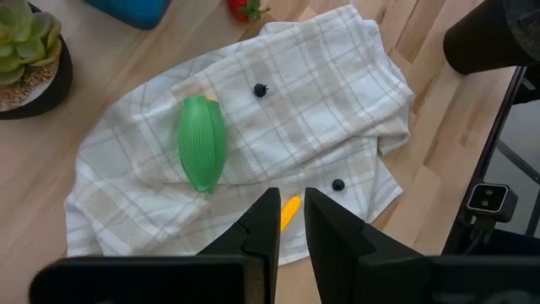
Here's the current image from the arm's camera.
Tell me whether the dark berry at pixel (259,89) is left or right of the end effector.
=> left
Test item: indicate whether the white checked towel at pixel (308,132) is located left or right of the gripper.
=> right
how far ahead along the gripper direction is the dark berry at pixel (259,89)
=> 20.9 centimeters
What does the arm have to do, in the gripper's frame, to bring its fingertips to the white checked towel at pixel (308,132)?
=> right 3.3 centimeters, down 3.1 centimeters, forward 22.0 centimeters
